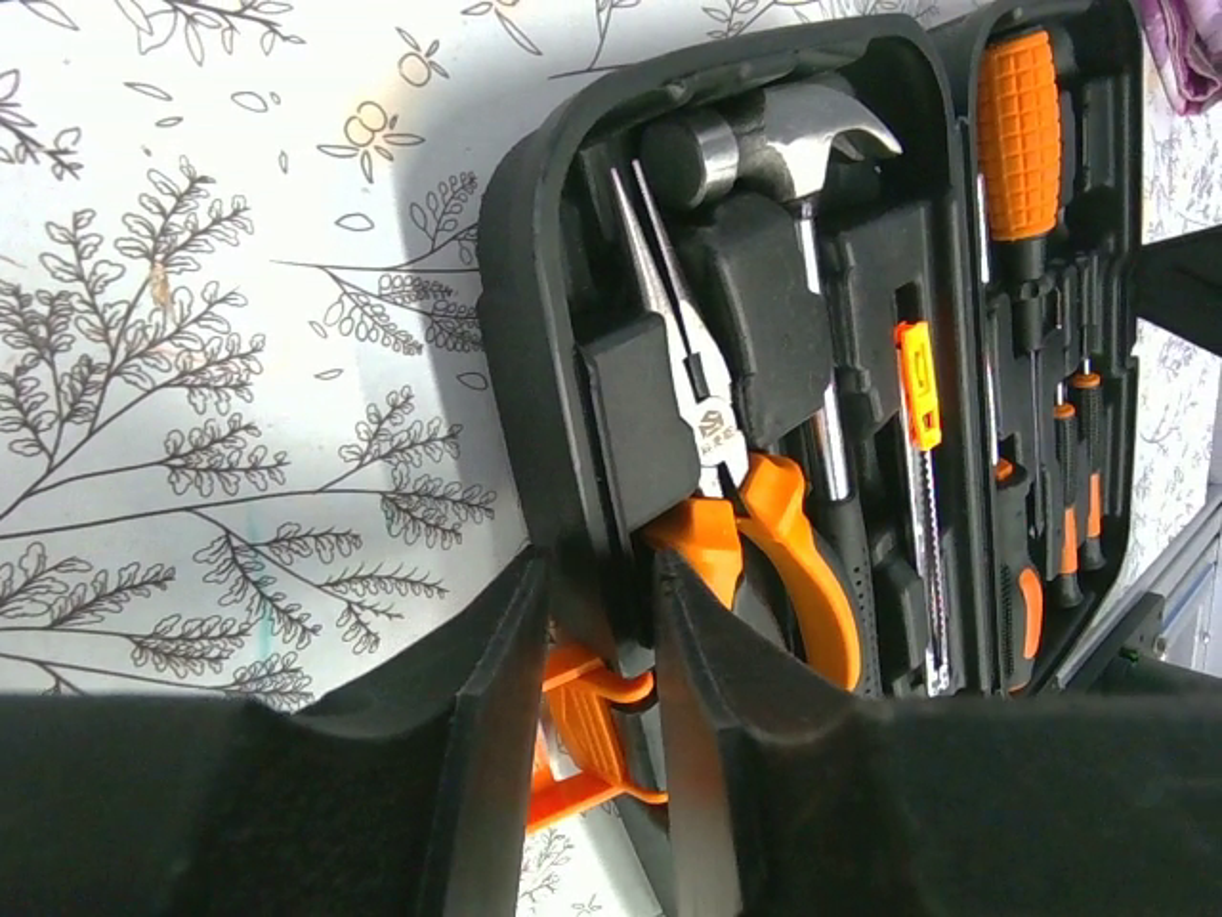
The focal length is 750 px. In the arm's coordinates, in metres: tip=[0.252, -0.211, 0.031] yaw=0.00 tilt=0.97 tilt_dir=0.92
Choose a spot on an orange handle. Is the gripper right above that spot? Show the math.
Orange handle: pixel (1016, 106)
Spot straight below the gripper: (597, 561)
Gap right in the image ~ 0.159 m
Gap up in the image ~ 0.117 m
Image right, in the arm's axes = (cos(yaw), sin(yaw)) = (cos(0.00), sin(0.00)) = (1.000, 0.000)
Image up, in the arm's axes = (-sin(yaw), cos(yaw)) = (0.000, 1.000)
Move = gap right * image right + gap up * image up = 0.159 * (1.000, 0.000) + 0.117 * (0.000, 1.000) = (0.159, 0.117) m
New position = tip + move = (0.252, -0.211) + (0.159, 0.117) = (0.411, -0.094) m
Length of the move = sqrt(0.159**2 + 0.117**2) = 0.197 m
Lined up (within 0.02 m)? 0.197 >= 0.02, so no
